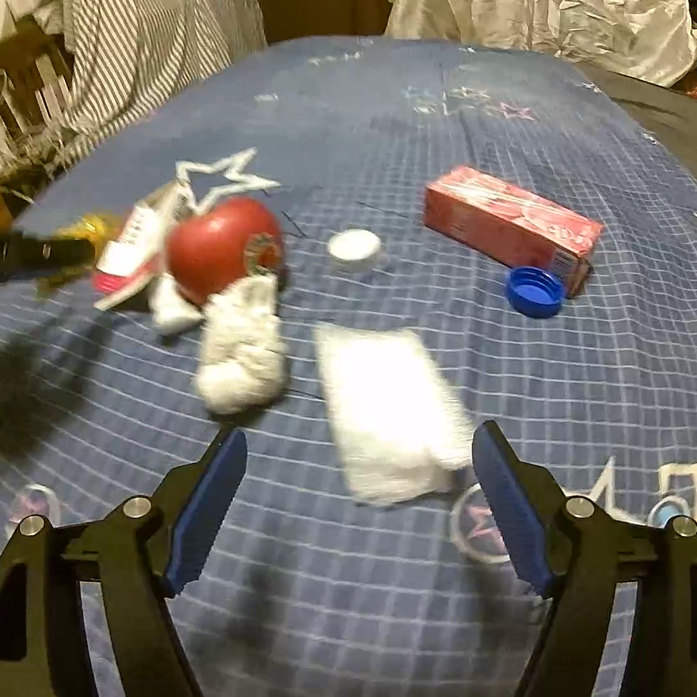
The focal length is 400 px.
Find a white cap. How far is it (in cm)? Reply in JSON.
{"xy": [354, 246], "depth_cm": 26.3}
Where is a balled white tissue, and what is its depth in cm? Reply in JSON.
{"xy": [244, 356], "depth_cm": 17.4}
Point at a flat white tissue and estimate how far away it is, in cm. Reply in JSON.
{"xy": [392, 407], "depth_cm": 15.8}
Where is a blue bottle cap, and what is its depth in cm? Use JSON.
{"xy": [535, 289], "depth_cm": 22.8}
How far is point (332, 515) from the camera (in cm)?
15.0
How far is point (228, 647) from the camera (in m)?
0.11
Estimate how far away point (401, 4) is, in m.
0.96
